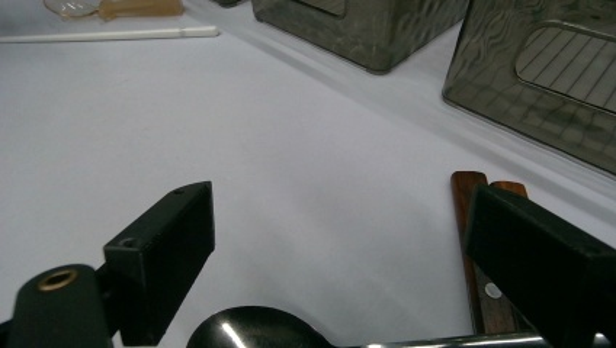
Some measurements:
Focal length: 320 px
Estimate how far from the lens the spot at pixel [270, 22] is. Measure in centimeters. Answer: The camera is 27.8 cm from the spot at pixel [270, 22].
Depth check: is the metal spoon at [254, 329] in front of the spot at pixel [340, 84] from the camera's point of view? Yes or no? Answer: Yes.
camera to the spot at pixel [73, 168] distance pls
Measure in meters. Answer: I'd say 0.182 m.
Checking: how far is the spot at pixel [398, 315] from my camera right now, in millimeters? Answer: Depth: 119 mm.
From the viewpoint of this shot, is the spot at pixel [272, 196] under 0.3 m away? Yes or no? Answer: Yes.
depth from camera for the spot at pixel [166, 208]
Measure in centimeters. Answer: Somewhere near 7.5 cm.
